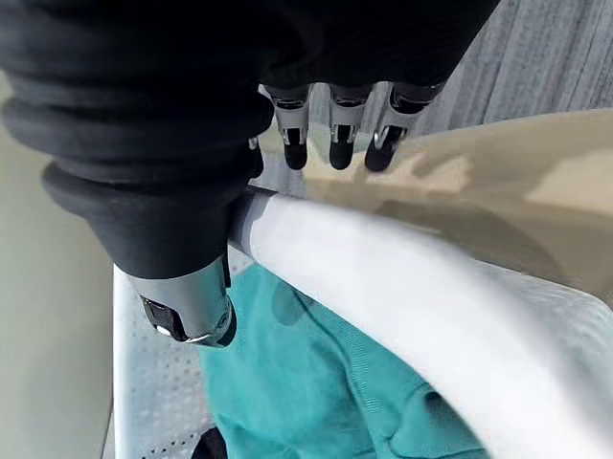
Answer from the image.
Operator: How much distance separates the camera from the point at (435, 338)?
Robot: 6.1 centimetres.
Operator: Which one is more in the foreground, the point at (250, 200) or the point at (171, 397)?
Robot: The point at (250, 200).
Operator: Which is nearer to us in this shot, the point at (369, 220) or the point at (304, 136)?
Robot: The point at (369, 220).
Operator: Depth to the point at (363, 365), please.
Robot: 11.5 centimetres.
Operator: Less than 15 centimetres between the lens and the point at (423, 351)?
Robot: Yep.
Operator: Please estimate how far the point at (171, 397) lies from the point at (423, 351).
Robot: 24.8 centimetres.
